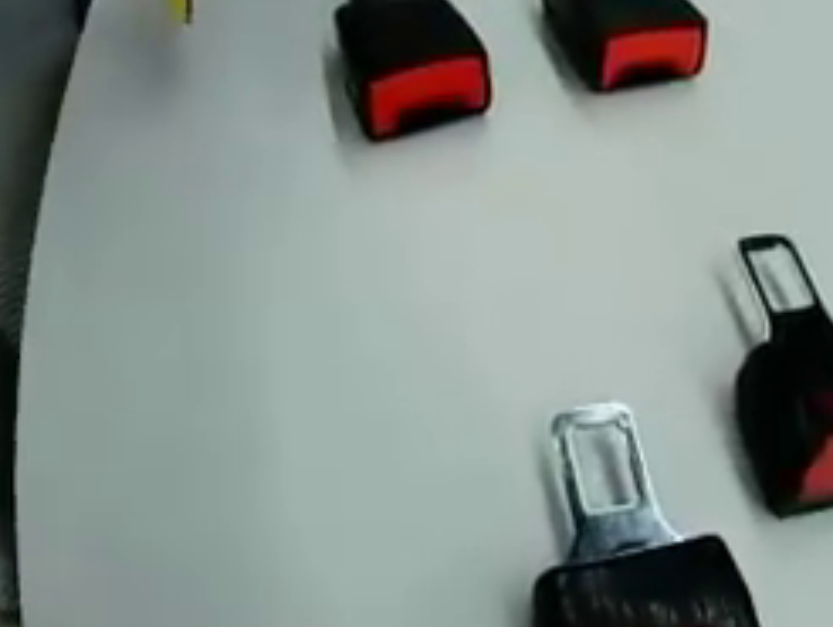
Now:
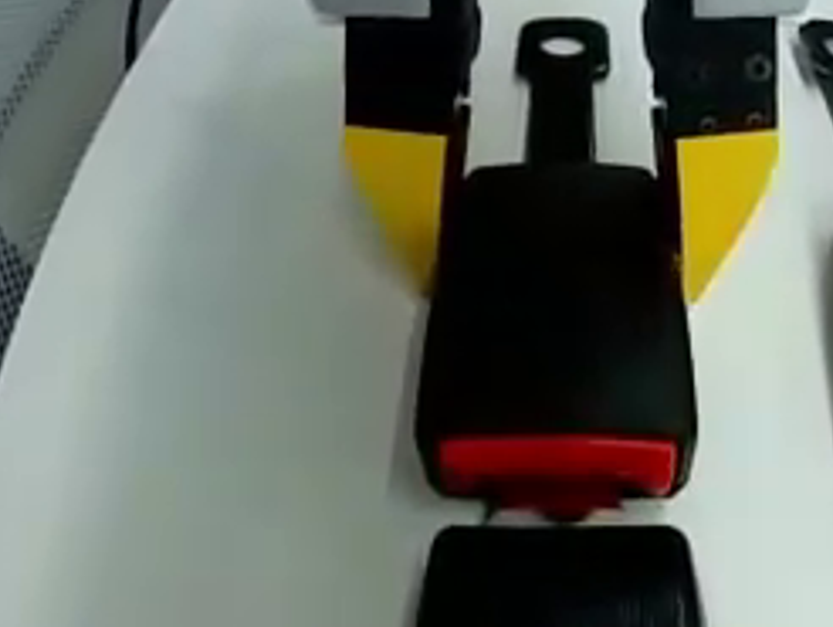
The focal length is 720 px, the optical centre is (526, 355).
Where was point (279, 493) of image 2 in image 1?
[260, 169]
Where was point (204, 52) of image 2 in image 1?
[138, 14]
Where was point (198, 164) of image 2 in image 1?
[159, 61]
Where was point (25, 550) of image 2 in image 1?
[96, 257]
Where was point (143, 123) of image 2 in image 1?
[111, 55]
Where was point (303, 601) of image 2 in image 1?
[286, 206]
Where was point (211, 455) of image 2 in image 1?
[215, 168]
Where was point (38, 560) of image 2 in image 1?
[108, 256]
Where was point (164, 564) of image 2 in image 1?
[197, 221]
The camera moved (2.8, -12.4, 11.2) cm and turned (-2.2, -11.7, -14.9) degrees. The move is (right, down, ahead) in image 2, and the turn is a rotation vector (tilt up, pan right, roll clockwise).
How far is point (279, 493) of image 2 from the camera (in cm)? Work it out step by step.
In image 1: (260, 169)
Lens distortion: too large to triangulate
Estimated depth: about 14.5 cm
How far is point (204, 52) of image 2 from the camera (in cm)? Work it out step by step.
In image 1: (138, 14)
Lens distortion: too large to triangulate
Estimated depth: about 21.8 cm
